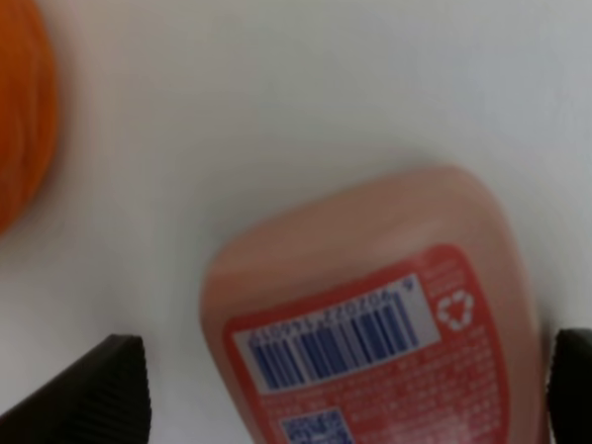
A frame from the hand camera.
Operator: Tell me whether the orange at pixel [20, 110] is left or right of the end effector.
Robot: Left.
Operator: I'd like the distance from the camera to the orange at pixel [20, 110]. Measure in meters.
Robot: About 0.108 m.
Operator: The orange at pixel [20, 110]: how far above or below the gripper axis, as the wrist camera sees it in meters?
Robot: Up: 0.049 m.
